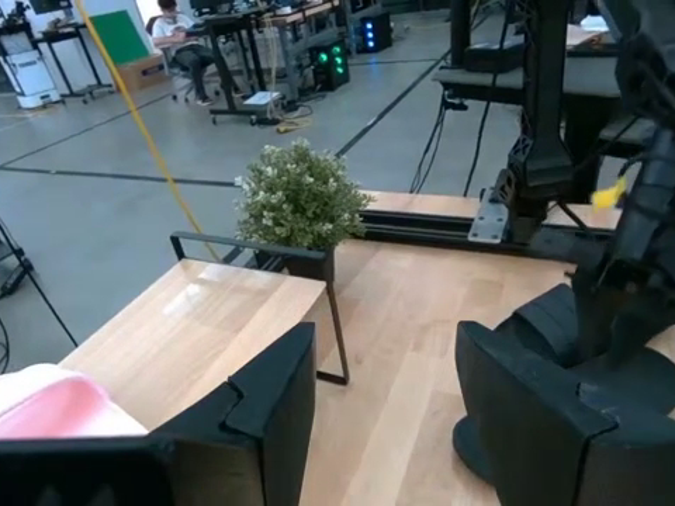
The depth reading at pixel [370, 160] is 3.2 m.
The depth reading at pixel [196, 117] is 4.8 m.
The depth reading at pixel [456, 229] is 0.8 m.
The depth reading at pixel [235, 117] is 4.6 m.
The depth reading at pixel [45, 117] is 5.2 m.
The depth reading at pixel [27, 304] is 2.3 m.
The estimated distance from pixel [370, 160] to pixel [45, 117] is 4.2 m.
